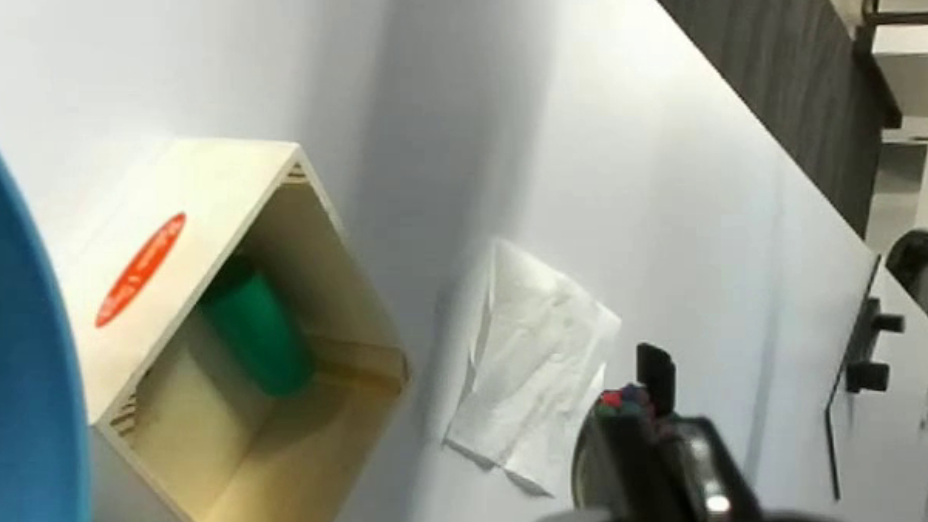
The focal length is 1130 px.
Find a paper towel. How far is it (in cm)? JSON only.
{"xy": [548, 329], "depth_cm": 71.8}
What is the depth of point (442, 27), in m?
0.586
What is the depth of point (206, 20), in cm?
44.6
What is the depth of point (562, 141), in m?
0.716
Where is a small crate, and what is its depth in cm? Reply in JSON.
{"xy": [226, 460], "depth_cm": 48.3}
